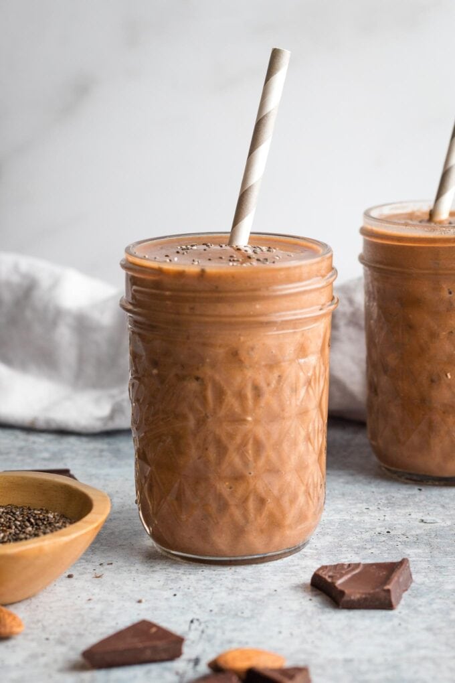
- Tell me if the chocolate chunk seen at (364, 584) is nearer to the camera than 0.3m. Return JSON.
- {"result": false}
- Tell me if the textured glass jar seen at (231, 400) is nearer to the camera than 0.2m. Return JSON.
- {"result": false}
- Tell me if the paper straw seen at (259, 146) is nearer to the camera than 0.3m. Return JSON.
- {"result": false}
